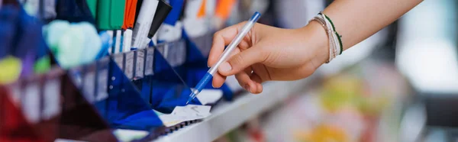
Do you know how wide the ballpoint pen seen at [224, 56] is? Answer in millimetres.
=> 8 mm
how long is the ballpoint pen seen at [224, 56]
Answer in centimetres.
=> It measures roughly 13.9 cm.
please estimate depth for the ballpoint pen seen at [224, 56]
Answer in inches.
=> Maybe 40.5 in.
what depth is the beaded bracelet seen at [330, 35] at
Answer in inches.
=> I'd estimate 43.9 in.
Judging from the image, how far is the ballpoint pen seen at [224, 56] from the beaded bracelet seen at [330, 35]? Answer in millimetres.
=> Straight line: 164 mm.
